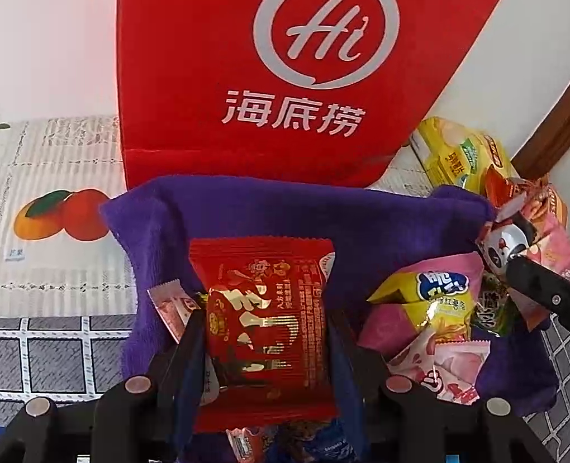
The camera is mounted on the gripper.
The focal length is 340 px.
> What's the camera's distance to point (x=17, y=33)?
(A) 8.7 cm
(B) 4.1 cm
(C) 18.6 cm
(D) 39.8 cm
(C) 18.6 cm
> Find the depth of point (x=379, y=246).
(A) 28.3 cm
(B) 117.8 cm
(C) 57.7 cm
(A) 28.3 cm
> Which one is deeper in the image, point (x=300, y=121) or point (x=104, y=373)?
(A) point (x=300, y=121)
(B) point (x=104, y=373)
(A) point (x=300, y=121)
